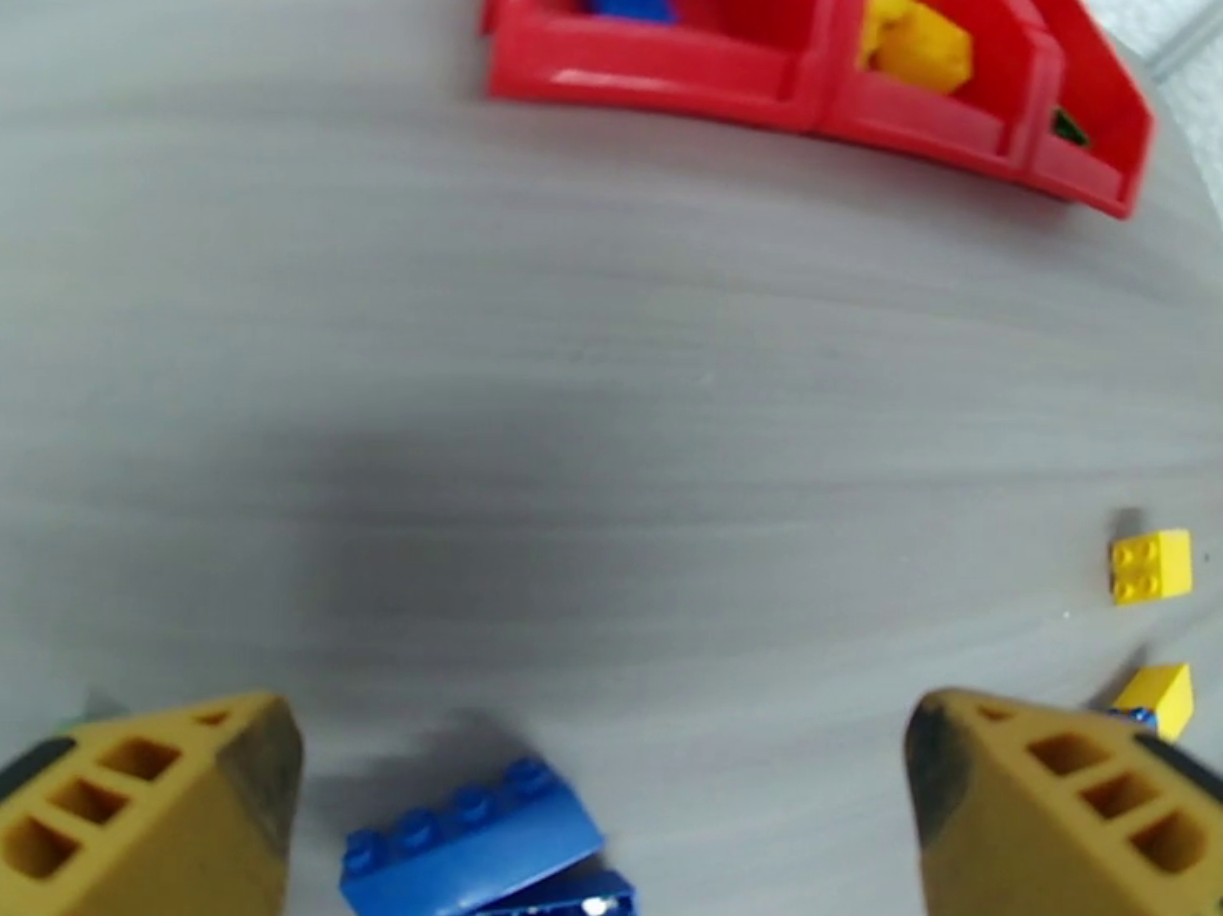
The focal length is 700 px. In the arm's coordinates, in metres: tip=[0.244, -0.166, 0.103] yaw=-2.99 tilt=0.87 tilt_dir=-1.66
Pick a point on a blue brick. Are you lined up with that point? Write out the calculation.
Blue brick: pixel (452, 860)
Going straight down, the gripper lands at: (496, 705)
Error right in the image: about -0.016 m
Error up in the image: about -0.037 m
Image right, in the arm's axes = (cos(yaw), sin(yaw)) = (cos(-2.99), sin(-2.99)) = (-0.989, -0.151)
Image up, in the arm's axes = (-sin(yaw), cos(yaw)) = (0.151, -0.989)
Move = error right * image right + error up * image up = -0.016 * (-0.989, -0.151) + (-0.037) * (0.151, -0.989) = (0.010, 0.039) m
Goal = tip + move = (0.244, -0.166) + (0.010, 0.039) = (0.254, -0.127) m
Distance to move = sqrt(0.010^2 + 0.039^2) = 0.040 m
Lined up (within 0.02 m)? 0.040 >= 0.02, so no
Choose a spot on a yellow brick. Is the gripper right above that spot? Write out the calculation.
Yellow brick: pixel (1150, 565)
Going straight down, the gripper lands at: (496, 705)
Error right in the image: about 0.286 m
Error up in the image: about 0.027 m
Image right, in the arm's axes = (cos(yaw), sin(yaw)) = (cos(-2.99), sin(-2.99)) = (-0.989, -0.151)
Image up, in the arm's axes = (-sin(yaw), cos(yaw)) = (0.151, -0.989)
Move = error right * image right + error up * image up = 0.286 * (-0.989, -0.151) + 0.027 * (0.151, -0.989) = (-0.279, -0.070) m
Goal = tip + move = (0.244, -0.166) + (-0.279, -0.070) = (-0.035, -0.236) m
Distance to move = sqrt((-0.279)^2 + (-0.070)^2) = 0.288 m
Lined up (within 0.02 m)? 0.288 >= 0.02, so no
